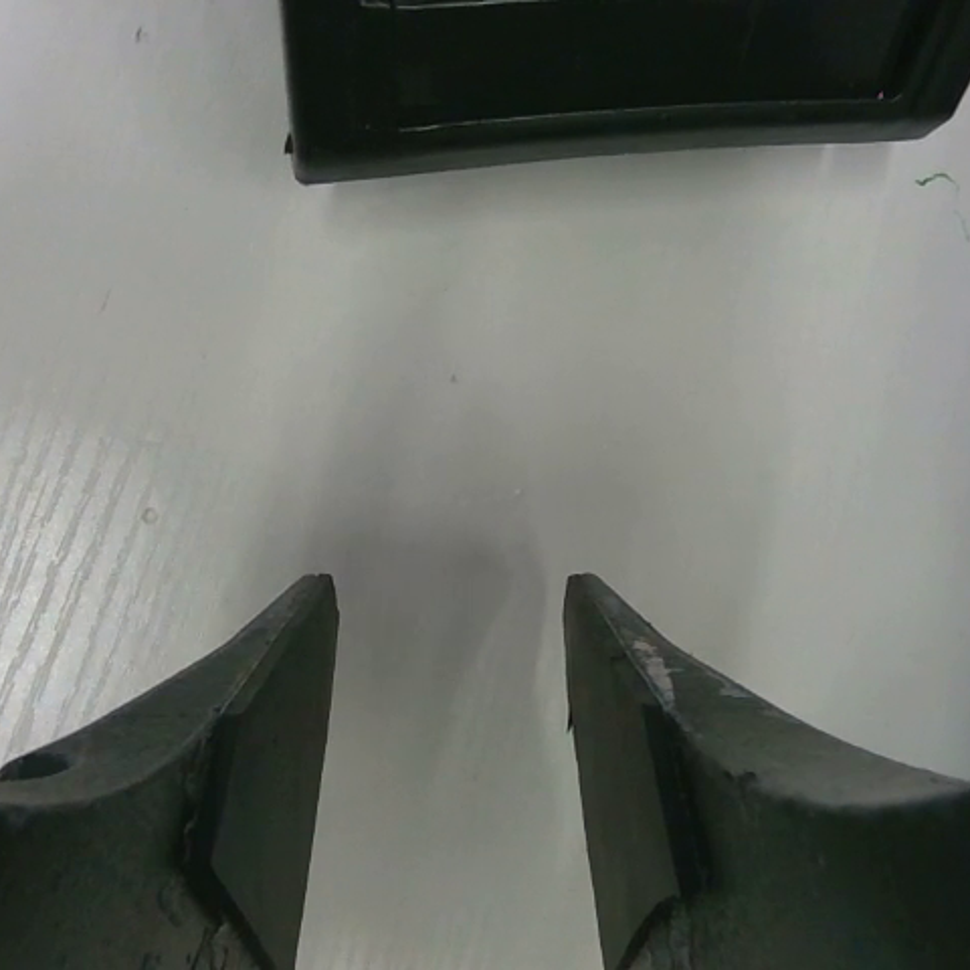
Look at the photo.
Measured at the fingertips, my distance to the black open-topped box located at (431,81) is 3 in.
